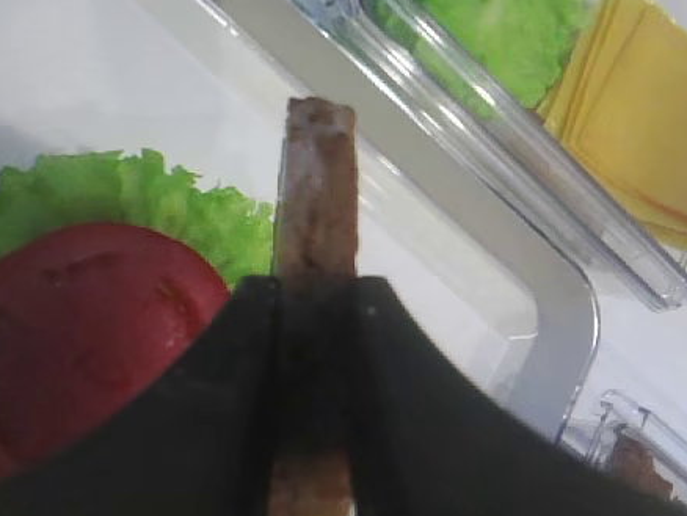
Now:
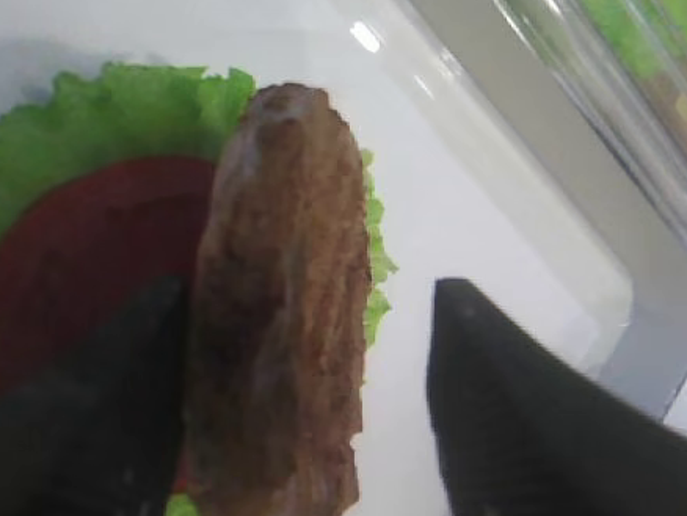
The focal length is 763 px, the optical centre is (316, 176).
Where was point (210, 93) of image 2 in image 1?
[128, 170]
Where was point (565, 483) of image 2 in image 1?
on the gripper
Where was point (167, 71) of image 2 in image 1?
[89, 156]
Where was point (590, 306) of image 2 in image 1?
[498, 321]
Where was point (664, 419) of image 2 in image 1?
[570, 413]
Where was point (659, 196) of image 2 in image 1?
[534, 218]
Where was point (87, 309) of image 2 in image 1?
[34, 353]
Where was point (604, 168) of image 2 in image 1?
[484, 199]
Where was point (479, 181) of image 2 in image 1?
[380, 221]
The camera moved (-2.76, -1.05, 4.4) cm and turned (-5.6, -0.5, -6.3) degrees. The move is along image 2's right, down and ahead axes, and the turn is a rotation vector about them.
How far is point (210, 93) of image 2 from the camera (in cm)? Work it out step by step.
Match in image 1: (128, 170)
Lens distortion: small
Corrected for the turn = (128, 170) rotated by (5.6, 0.5, 6.3) degrees = (140, 75)
Parallax in x = 140 - 210 = -70 px
Pixels from centre = 140 - 316 = -176 px
Depth = (focal length * move right - pixels from centre * move ahead) / parallax = (763 * (-2.76) - (-176) * 4.4) / (-70) = (-2105.88 - (-774.4)) / (-70) = -1331.48 / (-70) = 19.0 cm
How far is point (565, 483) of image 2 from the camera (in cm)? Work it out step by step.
Match in image 1: it moves with the camera, so can't triangulate
Depth by eye ≈ 6.4 cm
